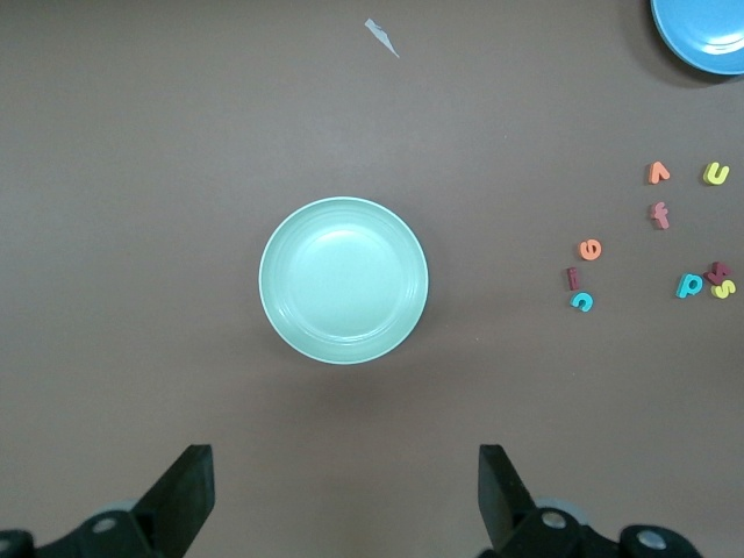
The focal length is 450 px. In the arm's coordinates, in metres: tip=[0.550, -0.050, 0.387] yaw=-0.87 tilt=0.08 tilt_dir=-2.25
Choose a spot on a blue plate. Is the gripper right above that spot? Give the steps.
Blue plate: pixel (342, 276)
Spot straight below the gripper: (362, 283)
Error right in the image ≈ -0.025 m
Error up in the image ≈ 0.009 m
Image right, in the arm's axes = (cos(yaw), sin(yaw)) = (cos(-0.87), sin(-0.87)) = (0.645, -0.764)
Image up, in the arm's axes = (-sin(yaw), cos(yaw)) = (0.764, 0.645)
Move = error right × image right + error up × image up = -0.025 × (0.645, -0.764) + 0.009 × (0.764, 0.645) = (-0.009, 0.025) m
New position = tip + move = (0.550, -0.050) + (-0.009, 0.025) = (0.541, -0.025) m
Distance to move = √((-0.009)² + 0.025²) = 0.027 m
Lined up (within 0.02 m)? 0.027 ≥ 0.02, so no
